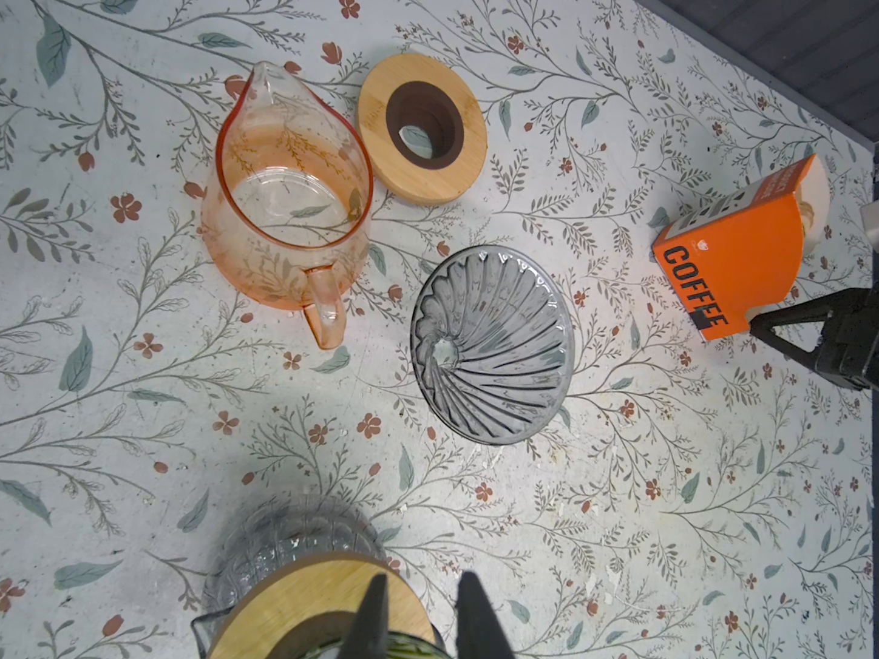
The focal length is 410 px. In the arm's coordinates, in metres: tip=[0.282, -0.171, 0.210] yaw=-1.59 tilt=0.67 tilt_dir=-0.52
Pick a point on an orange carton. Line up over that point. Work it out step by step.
Orange carton: pixel (731, 251)
Spot straight below the gripper: (314, 476)
Gap right in the image ~ 0.335 m
Gap up in the image ~ 0.167 m
Image right, in the arm's axes = (cos(yaw), sin(yaw)) = (cos(-1.59), sin(-1.59)) = (-0.019, -1.000)
Image up, in the arm's axes = (-sin(yaw), cos(yaw)) = (1.000, -0.019)
Move = gap right * image right + gap up * image up = 0.335 * (-0.019, -1.000) + 0.167 * (1.000, -0.019) = (0.161, -0.338) m
Goal = tip + move = (0.282, -0.171) + (0.161, -0.338) = (0.443, -0.509) m
Length of the move = sqrt(0.161**2 + (-0.338)**2) = 0.374 m
Lined up to begin with (within 0.02 m)? 0.374 >= 0.02, so no
